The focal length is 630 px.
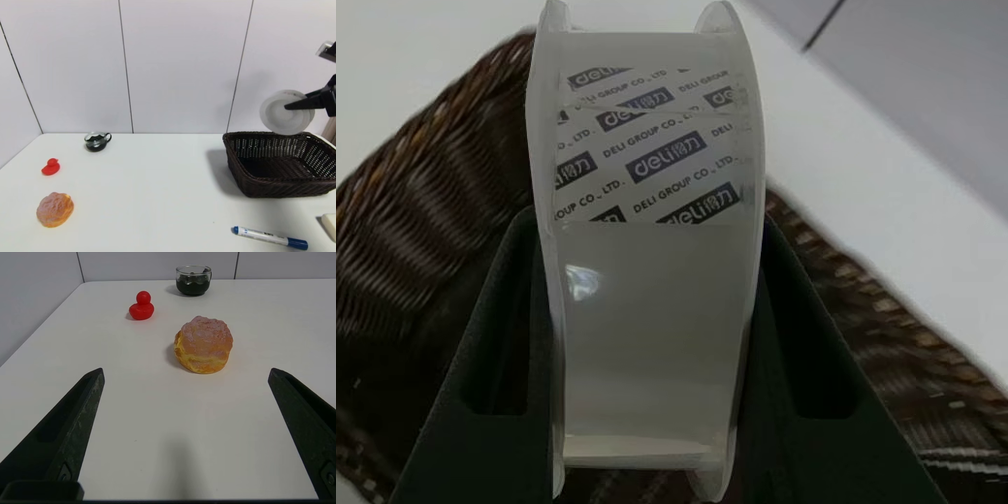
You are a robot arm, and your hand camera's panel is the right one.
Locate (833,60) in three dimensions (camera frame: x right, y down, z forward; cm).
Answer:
(10.1, -12.3, 42.3)

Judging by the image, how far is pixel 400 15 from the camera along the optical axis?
391mm

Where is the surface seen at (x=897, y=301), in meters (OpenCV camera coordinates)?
(0.098, 0.022, 0.295)

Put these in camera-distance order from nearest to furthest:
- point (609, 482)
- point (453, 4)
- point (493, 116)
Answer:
point (493, 116)
point (609, 482)
point (453, 4)

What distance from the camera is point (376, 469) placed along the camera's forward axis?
22.6cm

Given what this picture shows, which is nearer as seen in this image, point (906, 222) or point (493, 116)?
point (493, 116)

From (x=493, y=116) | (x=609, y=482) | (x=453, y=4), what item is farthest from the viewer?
(x=453, y=4)

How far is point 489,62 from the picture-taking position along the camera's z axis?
0.280 meters

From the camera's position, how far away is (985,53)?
1.143 ft

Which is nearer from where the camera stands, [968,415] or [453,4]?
[968,415]

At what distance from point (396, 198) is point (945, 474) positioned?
28.0 cm

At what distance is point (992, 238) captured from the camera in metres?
0.437

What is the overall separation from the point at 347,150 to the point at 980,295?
403 mm

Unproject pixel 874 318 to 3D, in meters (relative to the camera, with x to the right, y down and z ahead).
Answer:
(0.088, 0.030, 0.297)

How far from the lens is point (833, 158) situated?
43.0 cm

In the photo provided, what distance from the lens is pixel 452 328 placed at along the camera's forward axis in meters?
0.339

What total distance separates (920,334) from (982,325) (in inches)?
6.15

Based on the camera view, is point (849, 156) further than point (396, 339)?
Yes

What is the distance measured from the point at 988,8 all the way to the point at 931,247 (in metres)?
0.152

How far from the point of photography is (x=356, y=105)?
36.6 cm

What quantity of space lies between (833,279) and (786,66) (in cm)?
20.2

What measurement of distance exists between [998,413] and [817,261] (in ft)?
0.325

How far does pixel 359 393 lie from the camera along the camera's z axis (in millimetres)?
263
